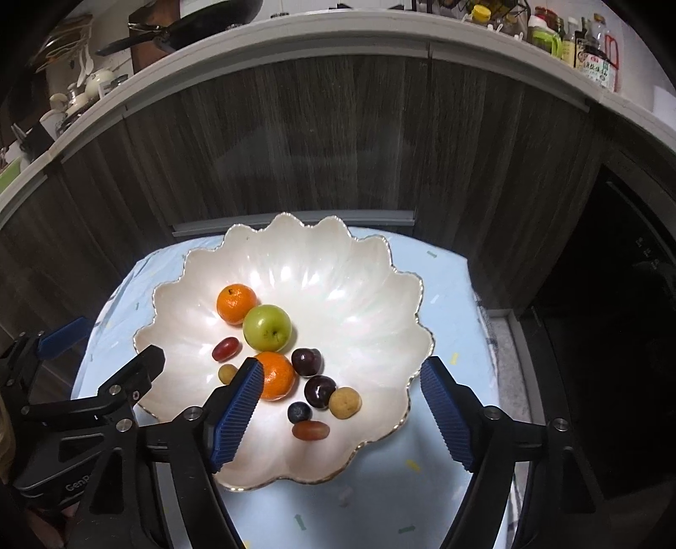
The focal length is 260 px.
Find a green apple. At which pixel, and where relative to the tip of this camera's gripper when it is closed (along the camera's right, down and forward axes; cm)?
(267,328), offset (-7.1, -0.1, 10.7)

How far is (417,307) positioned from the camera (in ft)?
0.733

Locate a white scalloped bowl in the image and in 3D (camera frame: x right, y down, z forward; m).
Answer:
(338,270), at (-0.004, -0.023, 0.298)

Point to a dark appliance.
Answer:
[625, 317]

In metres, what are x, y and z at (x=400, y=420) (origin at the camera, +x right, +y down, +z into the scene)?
(0.039, 0.086, 0.154)

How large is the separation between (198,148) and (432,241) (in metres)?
0.541

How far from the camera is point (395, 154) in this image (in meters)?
0.414

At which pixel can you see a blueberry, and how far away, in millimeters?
[300, 412], 209 millimeters

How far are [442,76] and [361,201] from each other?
0.963 feet

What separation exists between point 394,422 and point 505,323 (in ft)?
2.806

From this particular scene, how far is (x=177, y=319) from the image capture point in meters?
0.255

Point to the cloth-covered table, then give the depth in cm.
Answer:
(447, 295), 29.1 cm

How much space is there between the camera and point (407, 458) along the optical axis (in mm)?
189

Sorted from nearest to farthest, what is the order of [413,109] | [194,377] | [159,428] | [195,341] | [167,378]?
[159,428] → [167,378] → [194,377] → [195,341] → [413,109]

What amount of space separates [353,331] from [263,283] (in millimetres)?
128

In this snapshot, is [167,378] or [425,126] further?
[425,126]

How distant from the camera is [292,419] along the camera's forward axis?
0.687 feet

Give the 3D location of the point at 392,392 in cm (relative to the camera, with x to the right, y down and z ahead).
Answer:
(4.0, 8.0, 19.3)

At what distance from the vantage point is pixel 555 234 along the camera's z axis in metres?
0.477

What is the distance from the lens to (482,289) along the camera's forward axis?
0.679m

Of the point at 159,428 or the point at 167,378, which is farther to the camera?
the point at 167,378

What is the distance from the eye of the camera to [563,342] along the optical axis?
47.2cm
